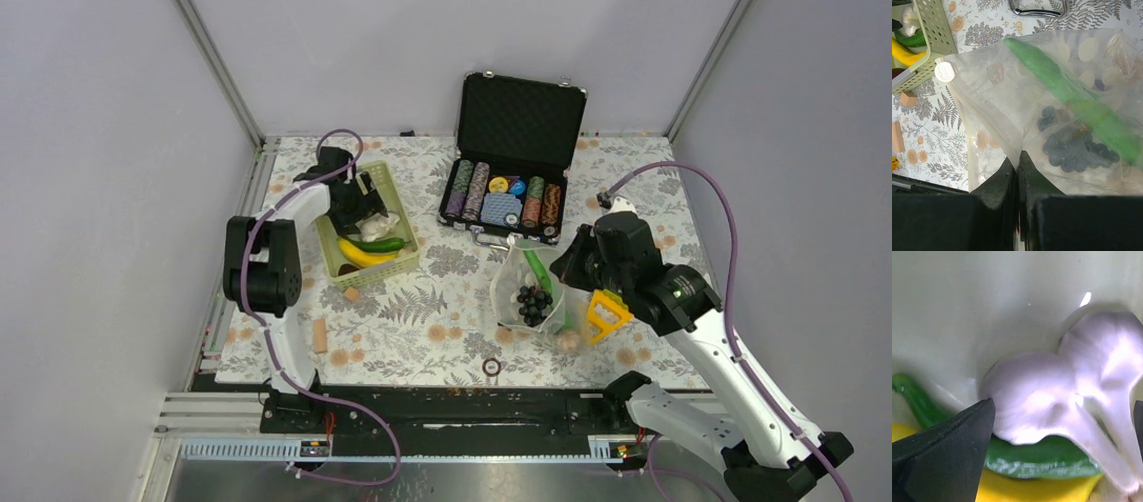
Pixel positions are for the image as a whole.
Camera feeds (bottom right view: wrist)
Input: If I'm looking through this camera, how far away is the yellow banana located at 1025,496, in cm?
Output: 19.2cm
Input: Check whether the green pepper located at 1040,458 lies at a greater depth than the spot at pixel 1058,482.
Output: no
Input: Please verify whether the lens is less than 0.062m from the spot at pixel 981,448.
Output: no
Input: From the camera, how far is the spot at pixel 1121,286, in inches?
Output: 6.2in
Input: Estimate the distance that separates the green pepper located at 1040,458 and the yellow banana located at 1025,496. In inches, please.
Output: 1.4in
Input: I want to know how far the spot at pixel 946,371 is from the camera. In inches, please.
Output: 6.4in
